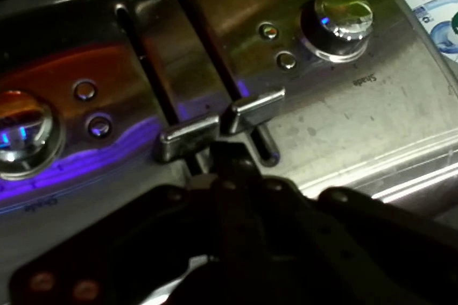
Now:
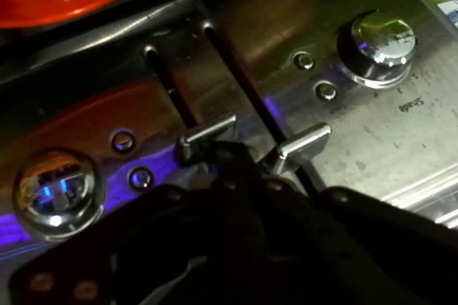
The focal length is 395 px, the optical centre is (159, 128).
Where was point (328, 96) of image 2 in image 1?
[287, 65]
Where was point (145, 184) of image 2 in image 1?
[102, 133]
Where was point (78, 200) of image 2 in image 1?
[34, 140]
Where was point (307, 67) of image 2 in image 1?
[271, 37]
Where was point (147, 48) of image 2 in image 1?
[117, 5]
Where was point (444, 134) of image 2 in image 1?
[392, 109]
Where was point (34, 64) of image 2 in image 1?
[2, 12]
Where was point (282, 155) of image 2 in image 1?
[237, 114]
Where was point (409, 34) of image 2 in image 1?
[368, 13]
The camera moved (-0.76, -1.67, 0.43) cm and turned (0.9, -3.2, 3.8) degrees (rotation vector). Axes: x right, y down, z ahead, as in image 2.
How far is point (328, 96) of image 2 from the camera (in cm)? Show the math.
In image 1: (287, 65)
Lens distortion: small
Without the rotation = (287, 65) rotated by (-0.9, 3.2, -3.8) degrees = (307, 61)
Parallax in y = 61 − 96 = -35 px
Pixels from centre = 61 − 128 = -67 px
Depth = (focal length × move down − pixels from centre × move ahead) ÷ parallax = (395 × (-1.67) − (-67) × 0.43) ÷ (-35) = (-659.65 − (-28.81)) ÷ (-35) = -630.84 ÷ (-35) = 18.0 cm
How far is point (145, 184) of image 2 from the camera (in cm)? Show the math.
In image 1: (102, 133)
Lens distortion: small
Without the rotation = (102, 133) rotated by (-0.9, 3.2, -3.8) degrees = (125, 142)
Parallax in y = 142 − 184 = -42 px
Pixels from centre = 142 − 128 = 14 px
Depth = (focal length × move down − pixels from centre × move ahead) ÷ parallax = (395 × (-1.67) − 14 × 0.43) ÷ (-42) = (-659.65 − 6.02) ÷ (-42) = -665.67 ÷ (-42) = 15.8 cm
